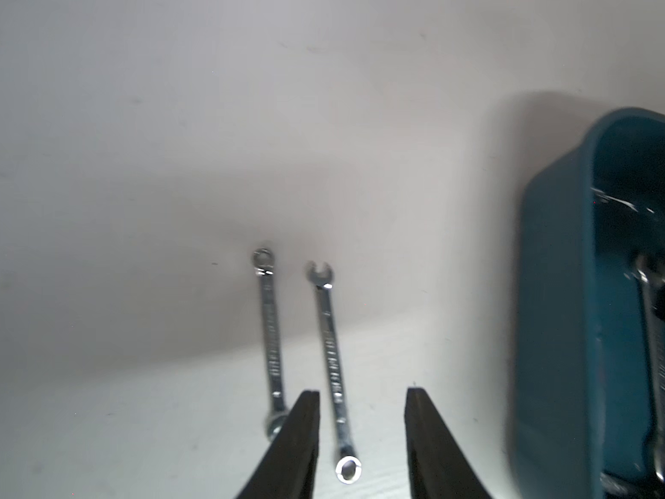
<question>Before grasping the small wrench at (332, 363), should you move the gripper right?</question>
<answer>nope</answer>
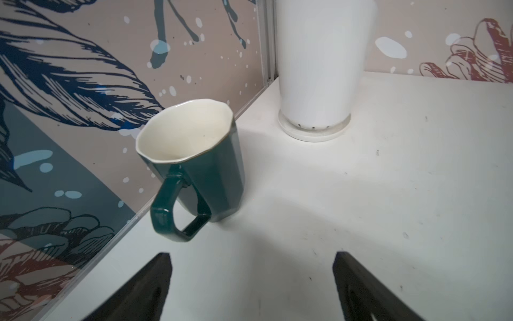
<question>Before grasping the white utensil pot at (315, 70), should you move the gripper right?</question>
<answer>yep</answer>
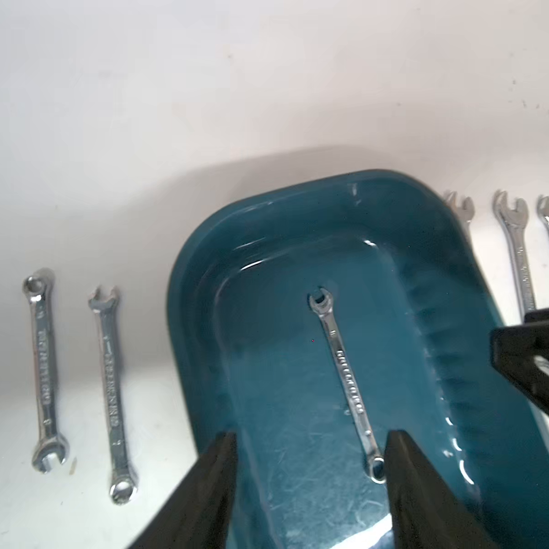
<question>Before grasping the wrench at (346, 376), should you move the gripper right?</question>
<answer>yep</answer>
